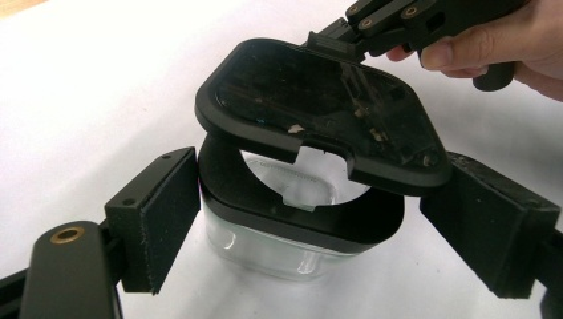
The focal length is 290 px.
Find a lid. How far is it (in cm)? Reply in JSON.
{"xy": [286, 99], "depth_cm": 8.4}
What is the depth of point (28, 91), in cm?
19.4
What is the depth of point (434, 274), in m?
0.18
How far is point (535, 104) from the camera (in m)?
0.29
